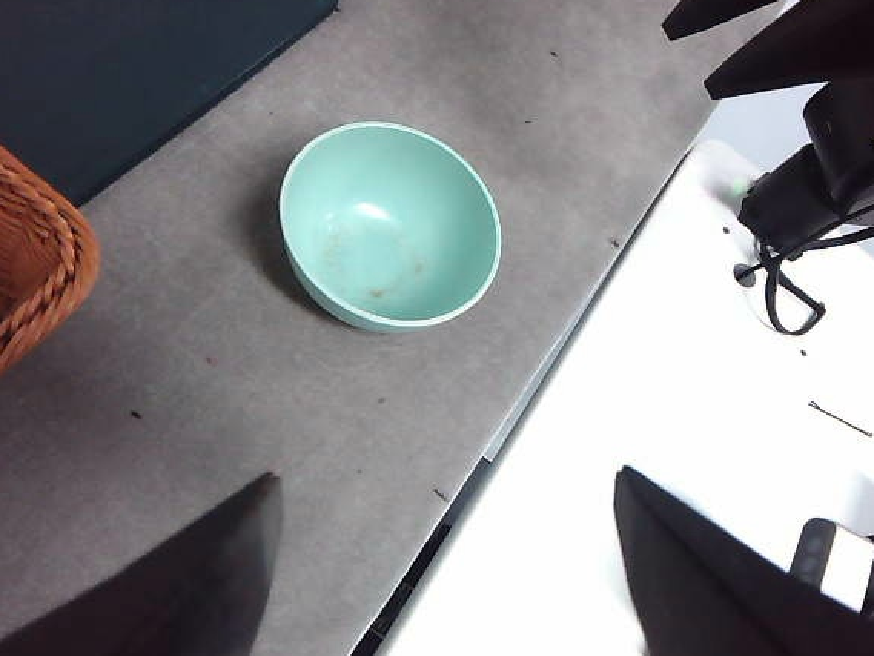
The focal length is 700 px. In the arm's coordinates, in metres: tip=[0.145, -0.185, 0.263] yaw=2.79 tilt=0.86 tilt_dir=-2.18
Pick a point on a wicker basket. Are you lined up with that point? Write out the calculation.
Wicker basket: at (20, 245)
Where the gripper would land if it went straight down: (308, 604)
Offset right in the picture ≈ -0.144 m
Offset up in the picture ≈ 0.141 m
Picture right, in the arm's axes = (cos(yaw), sin(yaw)) = (cos(2.79), sin(2.79)) = (-0.939, 0.344)
Picture up, in the arm's axes = (-sin(yaw), cos(yaw)) = (-0.344, -0.939)
Move = offset right × picture right + offset up × picture up = -0.144 × (-0.939, 0.344) + 0.141 × (-0.344, -0.939) = (0.087, -0.182) m
Target = tip + move = (0.145, -0.185) + (0.087, -0.182) = (0.232, -0.367) m
Distance to move = √(0.087² + (-0.182)²) = 0.202 m
Lined up (within 0.02 m)? 0.202 ≥ 0.02, so no
